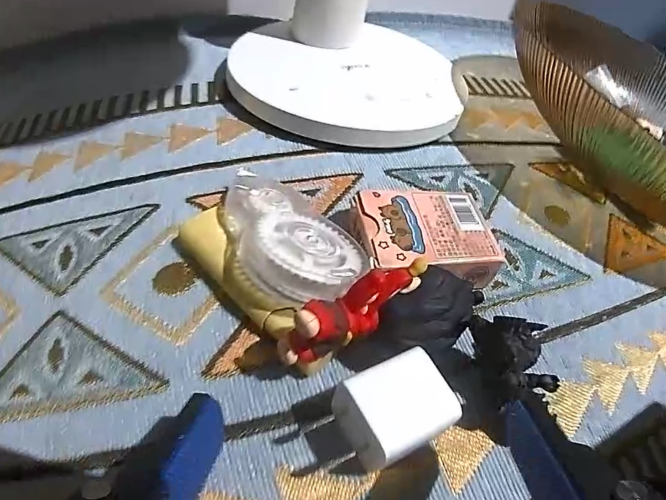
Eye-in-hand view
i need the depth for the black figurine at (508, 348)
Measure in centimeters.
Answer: 13.9
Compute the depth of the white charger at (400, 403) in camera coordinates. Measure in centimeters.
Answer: 12.1
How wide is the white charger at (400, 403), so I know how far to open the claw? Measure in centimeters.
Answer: 3.3
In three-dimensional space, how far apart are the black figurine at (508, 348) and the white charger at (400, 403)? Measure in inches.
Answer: 1.7
